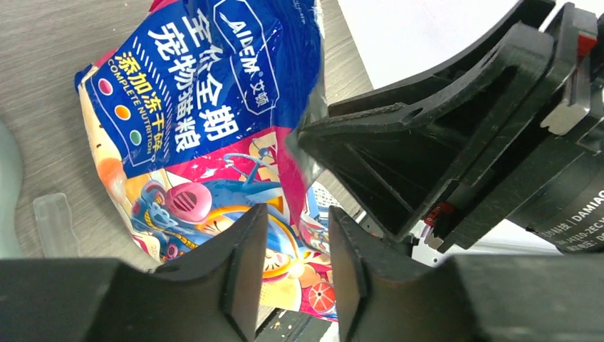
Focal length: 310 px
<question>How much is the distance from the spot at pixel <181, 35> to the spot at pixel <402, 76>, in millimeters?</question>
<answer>573</answer>
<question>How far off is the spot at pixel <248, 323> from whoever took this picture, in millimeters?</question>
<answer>100</answer>
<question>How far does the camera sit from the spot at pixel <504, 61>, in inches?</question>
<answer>3</answer>
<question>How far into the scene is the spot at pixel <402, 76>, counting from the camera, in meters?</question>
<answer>0.66</answer>
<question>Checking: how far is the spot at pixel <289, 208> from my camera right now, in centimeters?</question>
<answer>20</answer>
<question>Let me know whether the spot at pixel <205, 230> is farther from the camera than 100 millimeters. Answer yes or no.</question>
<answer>Yes.</answer>
